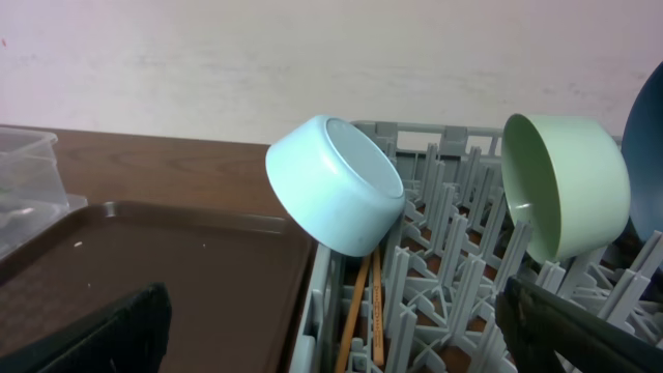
Input: Test item: indicate whether the mint-green bowl @ (569, 197) is located left or right of the gripper. Answer in JSON.
Output: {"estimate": "right"}
Input: So how far away from us is the mint-green bowl @ (569, 197) in this picture? Use mm. Answer in JSON.
Output: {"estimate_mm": 204}
Input: aligned with the white bowl @ (337, 187) within 9 mm? Answer in JSON.
Output: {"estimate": false}
Input: Would the gripper still be short of the white bowl @ (337, 187) after advancing 58 mm in the direction it points? Answer in JSON.
Output: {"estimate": true}
